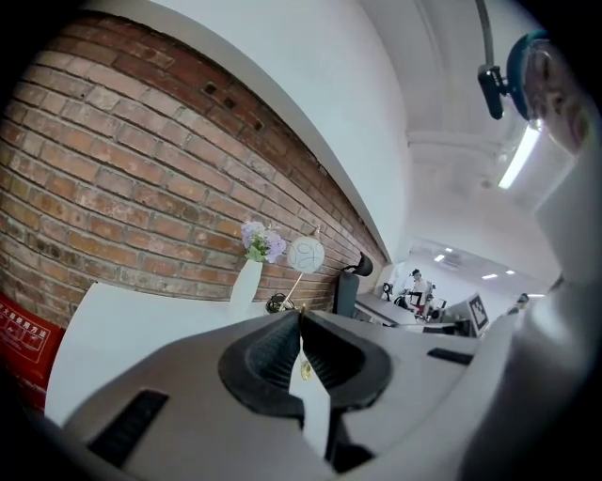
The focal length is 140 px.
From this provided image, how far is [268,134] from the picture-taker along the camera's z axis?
0.429m

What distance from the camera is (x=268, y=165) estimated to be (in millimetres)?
471

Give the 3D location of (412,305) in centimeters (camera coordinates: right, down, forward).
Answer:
(229.0, 135.7, 232.0)

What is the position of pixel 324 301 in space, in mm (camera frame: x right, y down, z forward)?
(196, 498, 1091)

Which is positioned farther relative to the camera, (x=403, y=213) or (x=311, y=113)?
(x=403, y=213)

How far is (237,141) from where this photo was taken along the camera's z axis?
370mm

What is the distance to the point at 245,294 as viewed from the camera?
1.399ft

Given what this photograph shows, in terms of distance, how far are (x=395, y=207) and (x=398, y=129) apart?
83.0 cm

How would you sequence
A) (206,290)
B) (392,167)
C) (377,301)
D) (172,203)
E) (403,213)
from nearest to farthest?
(172,203) < (206,290) < (392,167) < (377,301) < (403,213)

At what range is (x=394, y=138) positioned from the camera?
3.173ft

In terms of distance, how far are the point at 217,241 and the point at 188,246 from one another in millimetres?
92

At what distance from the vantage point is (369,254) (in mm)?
1591

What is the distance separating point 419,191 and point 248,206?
3553mm

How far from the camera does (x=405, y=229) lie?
98.88 inches

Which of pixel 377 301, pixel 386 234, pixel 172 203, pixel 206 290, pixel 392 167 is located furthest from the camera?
pixel 377 301

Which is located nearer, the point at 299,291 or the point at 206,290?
the point at 206,290

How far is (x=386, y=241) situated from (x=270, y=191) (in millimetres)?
1463

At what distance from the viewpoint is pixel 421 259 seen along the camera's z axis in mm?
4250

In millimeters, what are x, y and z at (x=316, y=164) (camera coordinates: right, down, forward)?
(74, -356, 624)

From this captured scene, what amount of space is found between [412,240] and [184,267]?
331.1cm

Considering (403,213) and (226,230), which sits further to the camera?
(403,213)

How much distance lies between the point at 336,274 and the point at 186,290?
3.199 feet

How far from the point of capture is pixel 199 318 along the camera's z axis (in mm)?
341
